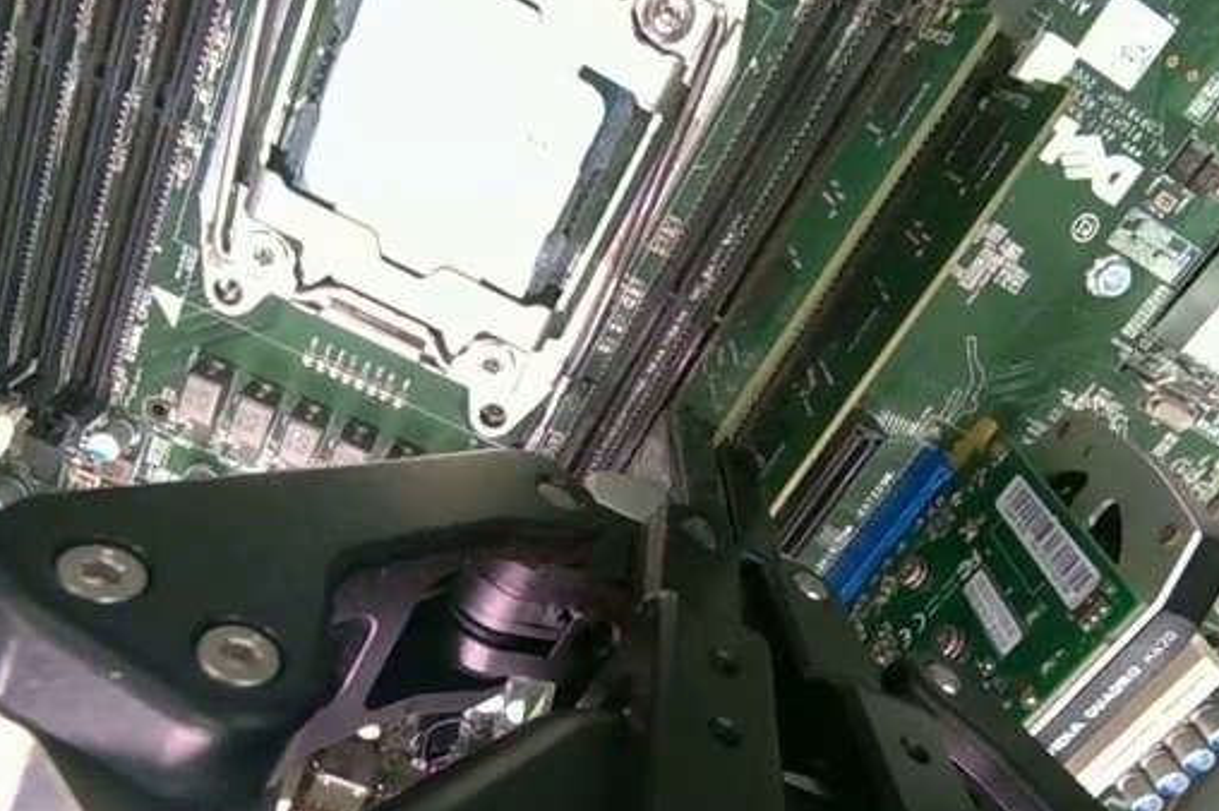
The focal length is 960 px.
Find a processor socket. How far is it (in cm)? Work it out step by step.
Location: (473, 128)
Edge pixels: (268, 35), (655, 220)
Size in pixels = √((655 - 268)² + (220 - 35)²) = 429 px
Physical size ≈ 7.2 cm
Depth = focal length × physical size / size in pixels = 960 × 7.2 / 429 = 16.1 cm
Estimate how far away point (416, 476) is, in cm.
10.5
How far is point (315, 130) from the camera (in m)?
0.163
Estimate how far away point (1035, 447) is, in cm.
17.8
